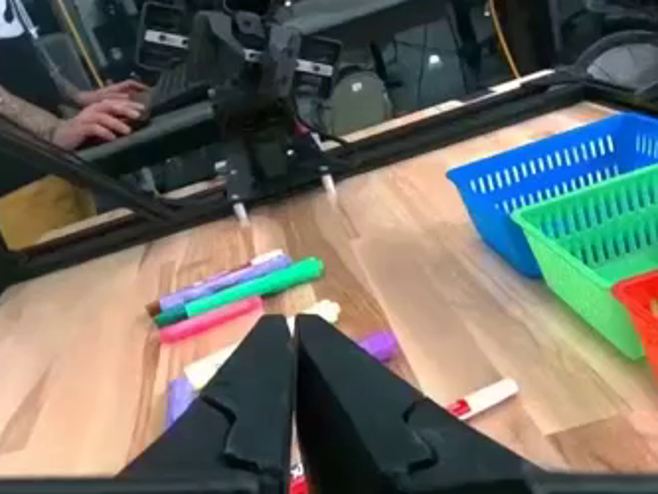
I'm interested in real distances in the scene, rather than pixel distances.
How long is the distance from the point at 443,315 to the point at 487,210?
0.275 ft

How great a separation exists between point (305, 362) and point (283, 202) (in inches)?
25.95

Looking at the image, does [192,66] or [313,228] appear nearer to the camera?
[192,66]

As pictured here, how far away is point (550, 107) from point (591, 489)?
31.84 inches

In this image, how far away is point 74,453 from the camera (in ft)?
1.35

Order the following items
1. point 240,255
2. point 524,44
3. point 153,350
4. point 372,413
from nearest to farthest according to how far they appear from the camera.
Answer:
point 372,413, point 153,350, point 240,255, point 524,44

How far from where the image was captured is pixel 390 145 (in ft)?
2.62

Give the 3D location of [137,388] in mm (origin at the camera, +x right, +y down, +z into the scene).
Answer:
(-142, 105, 463)

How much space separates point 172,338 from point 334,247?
0.562 feet

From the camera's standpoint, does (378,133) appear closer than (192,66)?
No

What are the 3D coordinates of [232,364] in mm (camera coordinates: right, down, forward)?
(-13, 16, 85)

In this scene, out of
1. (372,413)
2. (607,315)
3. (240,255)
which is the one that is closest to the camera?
(372,413)

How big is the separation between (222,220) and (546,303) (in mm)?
409

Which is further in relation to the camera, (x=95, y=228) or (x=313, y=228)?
(x=95, y=228)

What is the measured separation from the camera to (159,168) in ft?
3.62

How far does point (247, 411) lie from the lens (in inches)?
2.78

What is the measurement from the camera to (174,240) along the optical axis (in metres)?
0.72

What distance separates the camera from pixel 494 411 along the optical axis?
14.20 inches

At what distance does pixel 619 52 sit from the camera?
7.307 feet

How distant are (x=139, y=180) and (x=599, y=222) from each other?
2.730 feet

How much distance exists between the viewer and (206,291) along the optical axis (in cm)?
56.1

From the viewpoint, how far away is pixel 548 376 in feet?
1.23

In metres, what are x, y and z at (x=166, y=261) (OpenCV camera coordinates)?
(-0.174, 0.016, 0.673)
